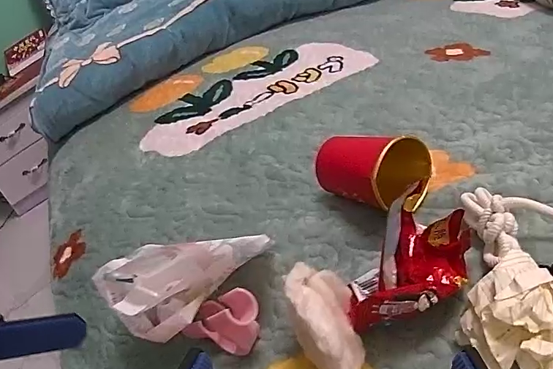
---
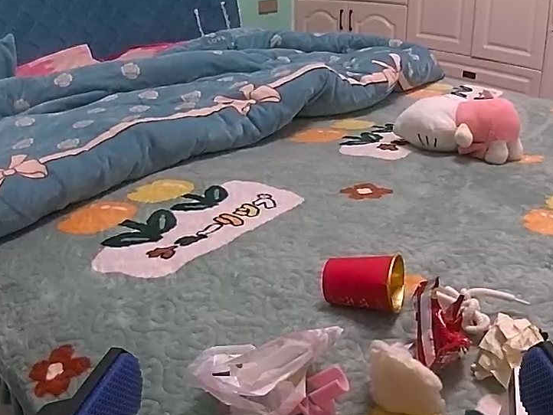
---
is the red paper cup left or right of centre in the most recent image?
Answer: right
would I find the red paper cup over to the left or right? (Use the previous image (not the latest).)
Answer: right
